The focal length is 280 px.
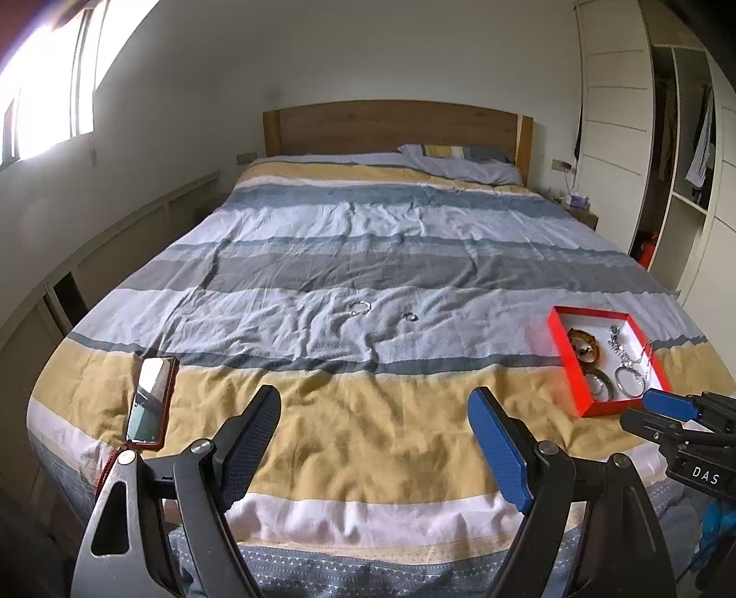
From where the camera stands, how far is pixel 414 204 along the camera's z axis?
99.1 centimetres

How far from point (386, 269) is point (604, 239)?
2.948 feet

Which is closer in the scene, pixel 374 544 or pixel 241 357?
pixel 374 544

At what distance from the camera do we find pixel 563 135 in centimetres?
145.4

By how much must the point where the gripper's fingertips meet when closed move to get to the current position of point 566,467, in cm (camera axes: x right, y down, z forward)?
(5.6, 1.0, -7.1)

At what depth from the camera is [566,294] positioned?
50.0cm

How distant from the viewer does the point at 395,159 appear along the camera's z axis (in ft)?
4.681

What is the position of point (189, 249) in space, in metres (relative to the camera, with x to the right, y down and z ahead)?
(-0.555, -0.194, 0.704)

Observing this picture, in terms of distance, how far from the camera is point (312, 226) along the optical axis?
0.794m

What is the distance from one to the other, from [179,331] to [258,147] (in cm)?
180.6

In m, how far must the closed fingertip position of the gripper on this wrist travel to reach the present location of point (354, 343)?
0.282

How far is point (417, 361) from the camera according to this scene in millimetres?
380

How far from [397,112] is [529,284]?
1560 mm

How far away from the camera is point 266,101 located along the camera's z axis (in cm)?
143.7

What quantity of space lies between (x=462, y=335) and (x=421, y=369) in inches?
3.82

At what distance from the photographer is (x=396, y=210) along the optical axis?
93.0 cm

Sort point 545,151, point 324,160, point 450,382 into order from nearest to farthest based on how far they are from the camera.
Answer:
point 450,382, point 324,160, point 545,151

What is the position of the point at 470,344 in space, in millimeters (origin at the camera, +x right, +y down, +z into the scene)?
(143, 46, 405)

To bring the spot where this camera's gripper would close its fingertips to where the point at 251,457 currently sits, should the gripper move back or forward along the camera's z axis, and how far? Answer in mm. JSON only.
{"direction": "back", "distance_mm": 50}

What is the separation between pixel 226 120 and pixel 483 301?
212.5 cm

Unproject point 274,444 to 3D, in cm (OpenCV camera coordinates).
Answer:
(-11.0, 14.4, 27.7)

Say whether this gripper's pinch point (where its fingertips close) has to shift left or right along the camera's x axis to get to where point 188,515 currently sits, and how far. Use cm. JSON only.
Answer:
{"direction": "left", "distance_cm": 4.4}

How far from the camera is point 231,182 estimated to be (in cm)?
180.9

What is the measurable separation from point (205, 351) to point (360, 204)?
0.785m

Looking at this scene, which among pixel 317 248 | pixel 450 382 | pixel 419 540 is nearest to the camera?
pixel 419 540

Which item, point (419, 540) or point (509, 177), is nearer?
point (419, 540)

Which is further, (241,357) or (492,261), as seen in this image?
(492,261)
